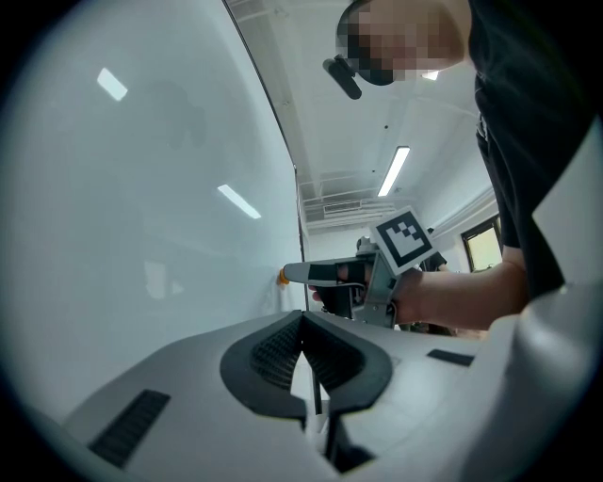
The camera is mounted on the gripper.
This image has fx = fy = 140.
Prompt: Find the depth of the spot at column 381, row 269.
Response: 0.142 meters

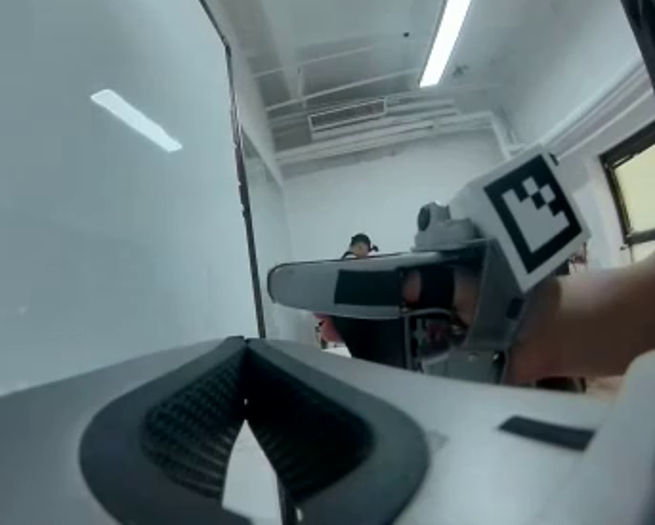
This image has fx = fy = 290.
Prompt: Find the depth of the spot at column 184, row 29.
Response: 0.235 meters

